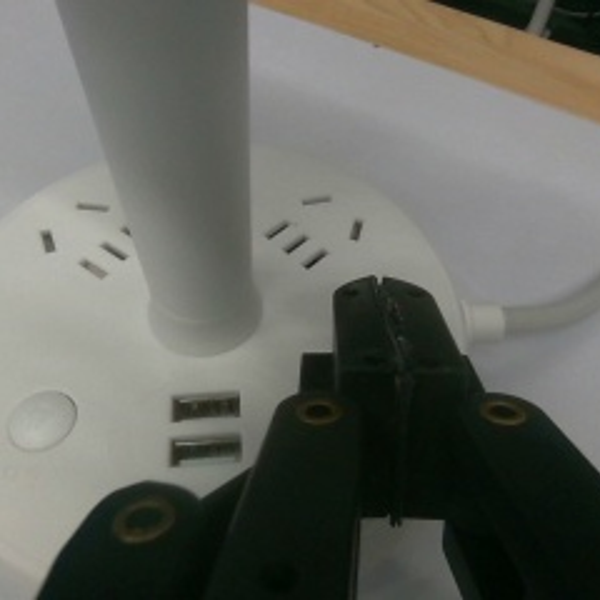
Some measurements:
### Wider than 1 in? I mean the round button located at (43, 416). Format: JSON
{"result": false}

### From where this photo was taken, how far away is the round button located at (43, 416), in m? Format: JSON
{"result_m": 0.102}

